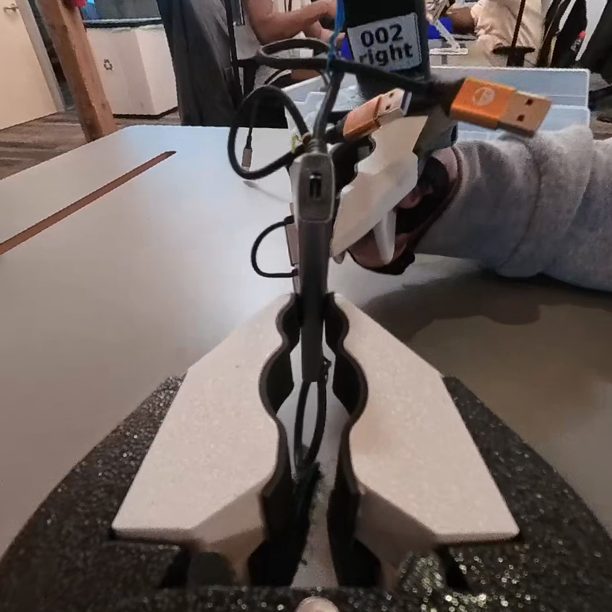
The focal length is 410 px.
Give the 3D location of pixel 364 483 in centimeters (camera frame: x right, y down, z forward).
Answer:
(1.0, 3.1, 6.8)

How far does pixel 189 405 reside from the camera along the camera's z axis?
8.6 cm

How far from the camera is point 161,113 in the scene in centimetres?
437.4

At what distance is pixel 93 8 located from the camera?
16.093 feet

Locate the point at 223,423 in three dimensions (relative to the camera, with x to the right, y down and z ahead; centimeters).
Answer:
(-1.7, 2.4, 8.1)

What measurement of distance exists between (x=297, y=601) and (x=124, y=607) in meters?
0.022

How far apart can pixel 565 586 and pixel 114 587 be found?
0.062m

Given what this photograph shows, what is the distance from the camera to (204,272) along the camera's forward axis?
347 mm

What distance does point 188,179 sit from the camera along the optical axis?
0.541 m

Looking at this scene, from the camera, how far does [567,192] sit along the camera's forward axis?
0.265 m

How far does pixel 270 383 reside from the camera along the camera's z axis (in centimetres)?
9.4

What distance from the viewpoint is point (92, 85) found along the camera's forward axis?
130.57 inches

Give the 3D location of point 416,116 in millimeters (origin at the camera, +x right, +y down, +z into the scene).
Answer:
(57, -95, 219)

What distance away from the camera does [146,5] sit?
488.6 centimetres
